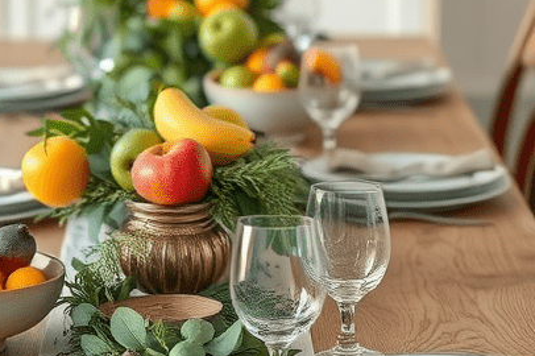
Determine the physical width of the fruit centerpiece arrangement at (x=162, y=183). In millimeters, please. I'd estimate 336 millimeters.
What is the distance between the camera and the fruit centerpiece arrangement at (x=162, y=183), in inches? It's roughly 103.6 inches from the lens.
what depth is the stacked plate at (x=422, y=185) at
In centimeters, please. About 328.1 centimeters from the camera.
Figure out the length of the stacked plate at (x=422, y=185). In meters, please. Maybe 0.289 meters.
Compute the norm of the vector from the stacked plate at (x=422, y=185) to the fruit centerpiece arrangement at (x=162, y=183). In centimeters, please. Straight line: 75.1 centimeters.
